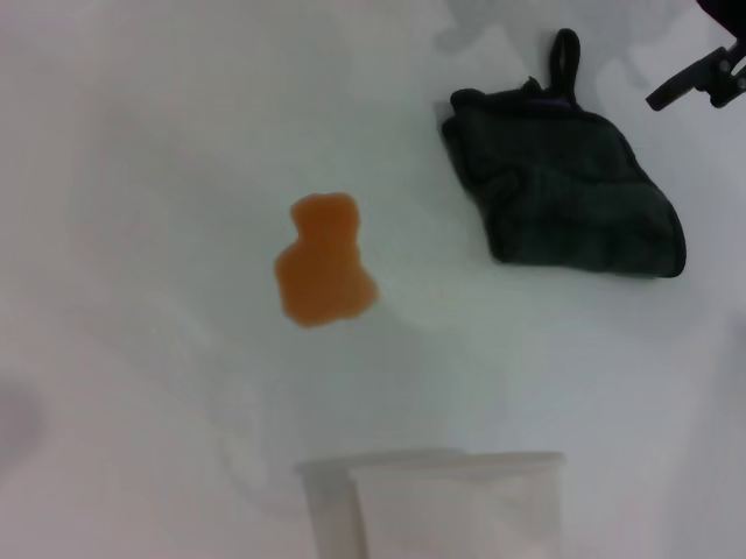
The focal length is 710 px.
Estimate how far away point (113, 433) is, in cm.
23.6
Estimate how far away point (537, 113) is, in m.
0.355
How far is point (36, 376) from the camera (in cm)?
23.2
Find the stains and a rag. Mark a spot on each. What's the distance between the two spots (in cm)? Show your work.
Stains: pixel (325, 263), depth ≈ 29.1 cm
Rag: pixel (564, 185), depth ≈ 32.3 cm
Offset across the image ≈ 11.2 cm
Depth offset = 32.3 − 29.1 = 3.2 cm
Straight-line distance = √(offset across the image² + depth offset²) = √(11.2² + 3.2²) = 11.6 cm
